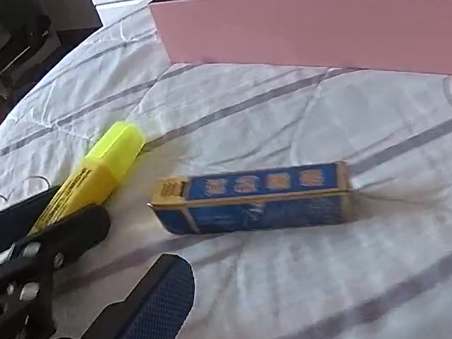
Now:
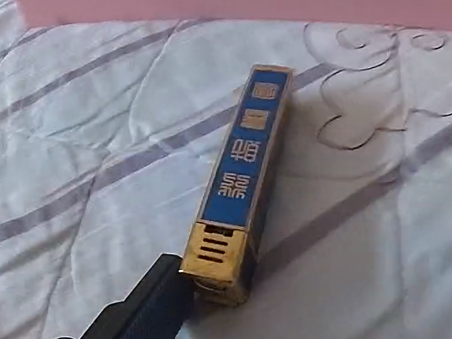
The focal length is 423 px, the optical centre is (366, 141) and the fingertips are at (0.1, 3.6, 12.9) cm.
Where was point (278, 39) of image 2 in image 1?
[421, 91]
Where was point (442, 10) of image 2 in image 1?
out of view
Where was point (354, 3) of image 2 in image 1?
out of view
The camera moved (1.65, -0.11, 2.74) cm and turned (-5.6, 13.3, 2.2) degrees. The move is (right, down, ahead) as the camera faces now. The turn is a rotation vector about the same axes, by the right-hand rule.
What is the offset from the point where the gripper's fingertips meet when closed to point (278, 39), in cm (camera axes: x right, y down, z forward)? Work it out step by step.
Same point in image 1: (421, 91)
Lens distortion: too large to triangulate
Depth by eye ≈ 18.0 cm
Right of the camera ≈ -3.9 cm
Down from the camera ≈ -4.5 cm
From the fingertips = (right, down, depth) − fingertips = (-3.9, -4.5, 18.0) − (0.1, 3.6, 12.9) = (-4.0, -8.1, 5.1) cm
Between the fingers? no
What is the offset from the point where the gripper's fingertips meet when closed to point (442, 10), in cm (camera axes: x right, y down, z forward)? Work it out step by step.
Same point in image 1: out of view, so can't triangulate
Depth by eye ≈ 18.4 cm
Right of the camera ≈ 3.5 cm
Down from the camera ≈ -6.0 cm
From the fingertips = (right, down, depth) − fingertips = (3.5, -6.0, 18.4) − (0.1, 3.6, 12.9) = (3.4, -9.6, 5.5) cm
Between the fingers? no
